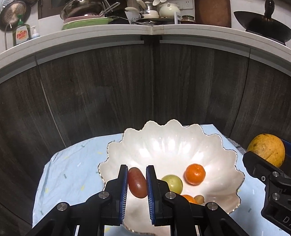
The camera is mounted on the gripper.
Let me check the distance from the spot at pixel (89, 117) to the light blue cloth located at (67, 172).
21.9 cm
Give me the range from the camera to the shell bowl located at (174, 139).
35.1 cm
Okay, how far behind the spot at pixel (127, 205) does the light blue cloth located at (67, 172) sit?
7.6 cm
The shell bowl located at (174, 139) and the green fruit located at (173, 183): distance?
14.5 cm
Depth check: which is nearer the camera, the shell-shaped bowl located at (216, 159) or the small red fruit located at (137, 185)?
the small red fruit
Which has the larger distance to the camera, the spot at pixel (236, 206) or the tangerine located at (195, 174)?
the tangerine located at (195, 174)
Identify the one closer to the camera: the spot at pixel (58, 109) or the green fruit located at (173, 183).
the green fruit located at (173, 183)
